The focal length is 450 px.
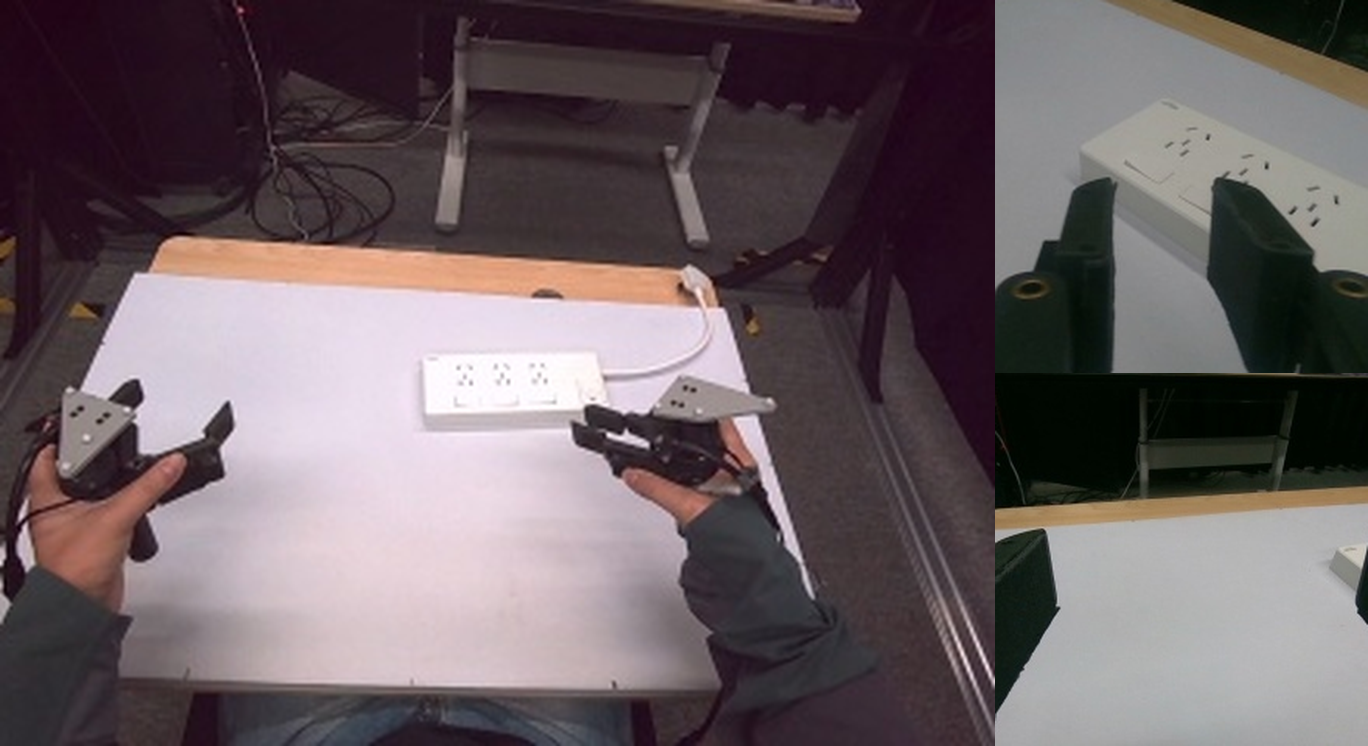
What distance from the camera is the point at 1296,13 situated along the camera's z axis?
1755 mm

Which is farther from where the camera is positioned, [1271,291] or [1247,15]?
[1247,15]

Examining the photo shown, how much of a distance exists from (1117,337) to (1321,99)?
0.275 meters

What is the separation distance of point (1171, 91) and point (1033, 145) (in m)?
0.134

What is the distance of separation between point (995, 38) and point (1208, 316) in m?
0.396

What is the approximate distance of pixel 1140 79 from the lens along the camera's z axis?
0.410m

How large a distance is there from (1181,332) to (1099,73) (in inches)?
10.86

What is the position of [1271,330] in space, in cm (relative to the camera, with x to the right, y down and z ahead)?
(1.5, 2.5, 8.1)

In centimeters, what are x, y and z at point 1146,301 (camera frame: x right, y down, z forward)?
(-1.9, 6.0, 23.1)

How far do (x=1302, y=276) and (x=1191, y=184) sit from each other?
0.187 meters

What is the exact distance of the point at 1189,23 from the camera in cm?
56.3

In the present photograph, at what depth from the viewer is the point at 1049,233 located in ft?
0.853

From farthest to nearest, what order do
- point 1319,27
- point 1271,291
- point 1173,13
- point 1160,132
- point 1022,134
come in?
point 1319,27, point 1173,13, point 1022,134, point 1160,132, point 1271,291

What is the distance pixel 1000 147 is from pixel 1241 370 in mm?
226

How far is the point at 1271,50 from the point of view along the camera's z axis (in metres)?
0.511

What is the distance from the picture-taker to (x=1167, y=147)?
11.47 inches

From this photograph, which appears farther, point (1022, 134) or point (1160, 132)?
point (1022, 134)

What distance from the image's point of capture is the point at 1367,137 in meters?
0.360

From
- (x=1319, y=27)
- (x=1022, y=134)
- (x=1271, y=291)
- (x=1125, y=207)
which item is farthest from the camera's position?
(x=1319, y=27)

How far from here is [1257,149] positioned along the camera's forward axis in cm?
29.4

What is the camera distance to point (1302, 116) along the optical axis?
37.6 centimetres

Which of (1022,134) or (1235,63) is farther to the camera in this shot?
(1235,63)

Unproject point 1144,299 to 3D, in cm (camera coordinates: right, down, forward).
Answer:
(-2.0, 5.9, 23.2)
